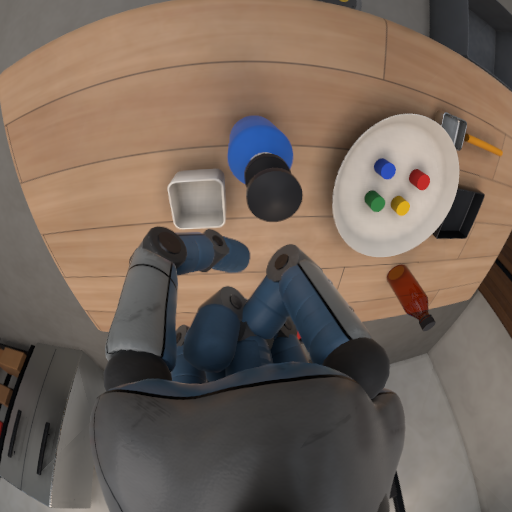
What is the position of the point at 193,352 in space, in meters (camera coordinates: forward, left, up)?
(0.062, 0.017, -0.027)

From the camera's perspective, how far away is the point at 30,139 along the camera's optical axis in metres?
0.24

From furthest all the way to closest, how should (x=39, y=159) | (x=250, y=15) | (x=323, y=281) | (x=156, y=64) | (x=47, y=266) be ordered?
(x=47, y=266) → (x=39, y=159) → (x=156, y=64) → (x=250, y=15) → (x=323, y=281)

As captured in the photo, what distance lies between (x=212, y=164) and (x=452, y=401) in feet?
13.15

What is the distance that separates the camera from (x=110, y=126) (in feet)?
0.88

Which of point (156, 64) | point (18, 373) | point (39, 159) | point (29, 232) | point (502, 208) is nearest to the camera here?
point (156, 64)

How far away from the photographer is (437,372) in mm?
2594

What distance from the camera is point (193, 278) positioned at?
0.46m

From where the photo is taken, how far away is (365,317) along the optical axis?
0.61 meters

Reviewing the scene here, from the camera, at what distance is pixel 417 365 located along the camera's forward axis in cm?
277.4

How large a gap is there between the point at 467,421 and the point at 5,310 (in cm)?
591.0

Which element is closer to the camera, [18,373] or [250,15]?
[250,15]

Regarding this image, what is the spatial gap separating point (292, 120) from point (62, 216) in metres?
0.43

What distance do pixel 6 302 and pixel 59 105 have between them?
284.3 centimetres

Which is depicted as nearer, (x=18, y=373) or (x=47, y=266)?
(x=47, y=266)

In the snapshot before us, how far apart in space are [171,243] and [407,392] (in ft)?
12.16

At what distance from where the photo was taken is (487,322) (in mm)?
1827

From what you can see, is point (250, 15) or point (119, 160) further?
point (119, 160)

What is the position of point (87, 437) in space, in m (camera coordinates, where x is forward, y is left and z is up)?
(1.669, 1.885, -2.031)

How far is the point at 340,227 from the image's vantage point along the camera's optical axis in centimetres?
36.5

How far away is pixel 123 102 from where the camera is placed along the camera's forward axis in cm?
25.1

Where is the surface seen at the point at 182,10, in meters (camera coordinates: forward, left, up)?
(0.180, 0.093, 0.311)

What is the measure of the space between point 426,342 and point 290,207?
3631 millimetres
